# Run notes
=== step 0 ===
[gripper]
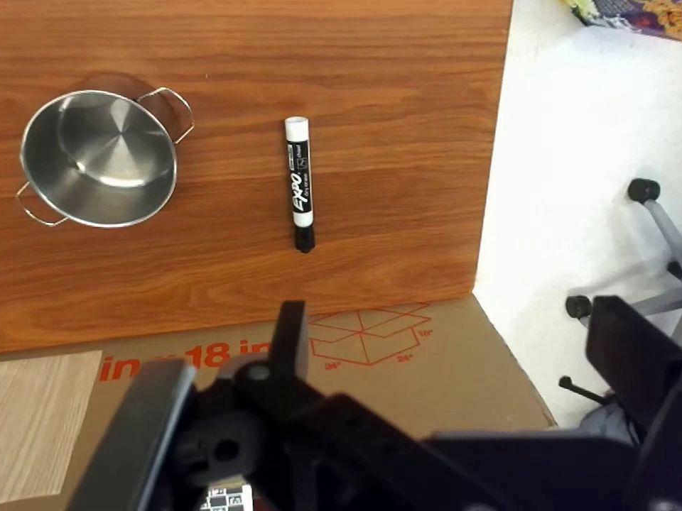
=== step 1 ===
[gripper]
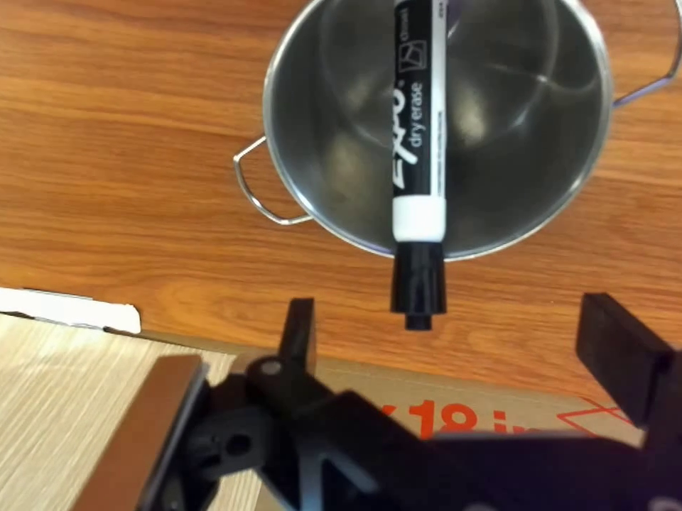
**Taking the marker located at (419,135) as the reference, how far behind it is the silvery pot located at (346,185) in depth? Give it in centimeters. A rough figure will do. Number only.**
5

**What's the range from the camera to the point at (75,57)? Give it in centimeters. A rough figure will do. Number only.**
23

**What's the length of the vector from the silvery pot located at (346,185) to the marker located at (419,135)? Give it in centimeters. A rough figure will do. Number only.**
5

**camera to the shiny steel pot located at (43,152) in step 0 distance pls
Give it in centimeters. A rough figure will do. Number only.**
37

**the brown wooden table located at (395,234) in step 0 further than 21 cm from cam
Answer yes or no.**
yes

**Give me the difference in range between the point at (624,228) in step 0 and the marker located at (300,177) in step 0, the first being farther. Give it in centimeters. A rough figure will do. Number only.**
84

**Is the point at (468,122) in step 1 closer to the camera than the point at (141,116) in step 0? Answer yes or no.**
yes

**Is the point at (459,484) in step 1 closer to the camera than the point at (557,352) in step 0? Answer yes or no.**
yes

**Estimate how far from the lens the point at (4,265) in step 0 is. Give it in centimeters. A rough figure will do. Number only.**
44

